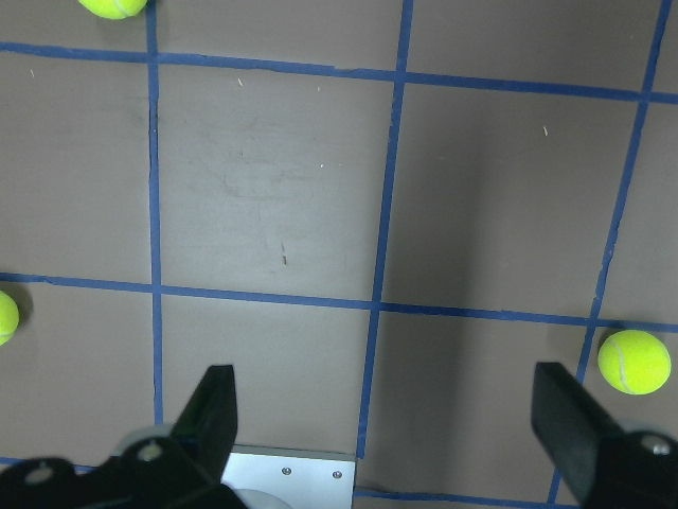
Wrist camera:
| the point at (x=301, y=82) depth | 47.2 centimeters |
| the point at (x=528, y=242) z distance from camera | 51.3 centimeters |
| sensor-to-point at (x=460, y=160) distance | 49.1 centimeters |
